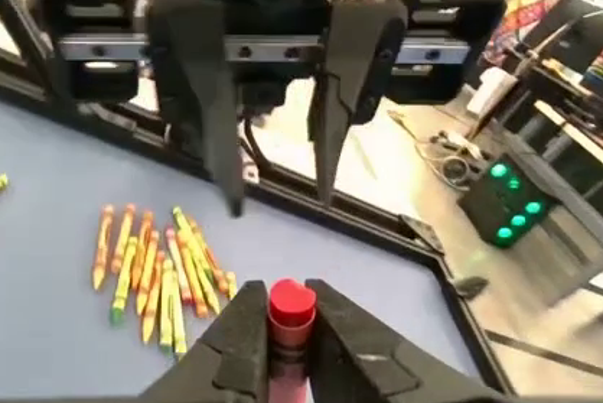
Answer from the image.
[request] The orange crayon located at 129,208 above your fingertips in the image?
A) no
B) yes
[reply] B
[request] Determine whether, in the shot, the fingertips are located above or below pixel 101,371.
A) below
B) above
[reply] B
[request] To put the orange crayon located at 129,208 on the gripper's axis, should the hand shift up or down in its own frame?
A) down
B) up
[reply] A
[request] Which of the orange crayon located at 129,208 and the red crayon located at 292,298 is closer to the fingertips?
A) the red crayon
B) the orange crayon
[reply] A
